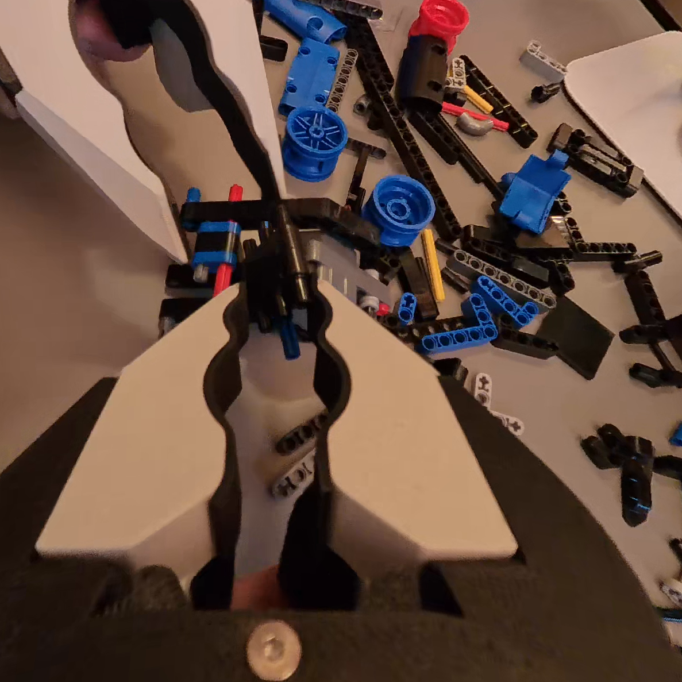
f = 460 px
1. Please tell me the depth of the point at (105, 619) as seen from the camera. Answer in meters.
0.05 meters
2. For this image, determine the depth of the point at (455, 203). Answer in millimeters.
258 millimeters
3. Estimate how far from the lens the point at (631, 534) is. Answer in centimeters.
22 centimeters
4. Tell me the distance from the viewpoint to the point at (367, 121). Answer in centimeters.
26 centimeters
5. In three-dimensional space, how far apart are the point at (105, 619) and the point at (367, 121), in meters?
0.27 meters
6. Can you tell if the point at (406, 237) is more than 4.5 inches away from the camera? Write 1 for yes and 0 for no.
1
